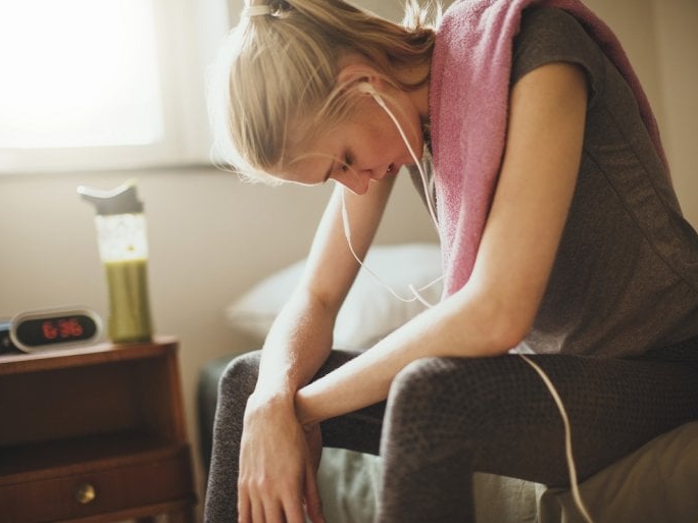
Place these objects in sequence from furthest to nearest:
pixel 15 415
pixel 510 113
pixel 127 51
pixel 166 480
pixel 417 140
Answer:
pixel 127 51 > pixel 15 415 > pixel 166 480 > pixel 417 140 > pixel 510 113

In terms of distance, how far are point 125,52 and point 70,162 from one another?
28cm

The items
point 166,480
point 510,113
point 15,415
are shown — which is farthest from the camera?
point 15,415

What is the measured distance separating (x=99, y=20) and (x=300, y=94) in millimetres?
1093

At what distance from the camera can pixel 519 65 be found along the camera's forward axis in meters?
0.76

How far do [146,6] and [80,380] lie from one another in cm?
84

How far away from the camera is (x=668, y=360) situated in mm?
837

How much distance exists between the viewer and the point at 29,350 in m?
1.25

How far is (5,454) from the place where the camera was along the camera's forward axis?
52.9 inches

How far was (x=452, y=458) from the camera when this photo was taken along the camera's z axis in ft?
2.05

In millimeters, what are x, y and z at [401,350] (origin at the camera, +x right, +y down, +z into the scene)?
(48, 82, 732)

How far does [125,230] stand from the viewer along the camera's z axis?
4.35 feet

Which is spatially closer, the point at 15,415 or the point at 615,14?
the point at 15,415

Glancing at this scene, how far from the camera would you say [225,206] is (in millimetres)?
1797

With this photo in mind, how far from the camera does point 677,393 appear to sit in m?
0.80

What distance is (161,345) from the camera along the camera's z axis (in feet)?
4.16

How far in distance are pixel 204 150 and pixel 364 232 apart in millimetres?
803

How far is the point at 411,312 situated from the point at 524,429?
74 centimetres

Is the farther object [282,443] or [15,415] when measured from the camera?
[15,415]

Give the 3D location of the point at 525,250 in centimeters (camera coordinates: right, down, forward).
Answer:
(15, -1, 70)

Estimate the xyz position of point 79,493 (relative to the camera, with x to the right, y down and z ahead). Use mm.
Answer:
(-399, 344, 1174)

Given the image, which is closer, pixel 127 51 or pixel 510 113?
pixel 510 113

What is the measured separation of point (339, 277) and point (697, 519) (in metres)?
0.54
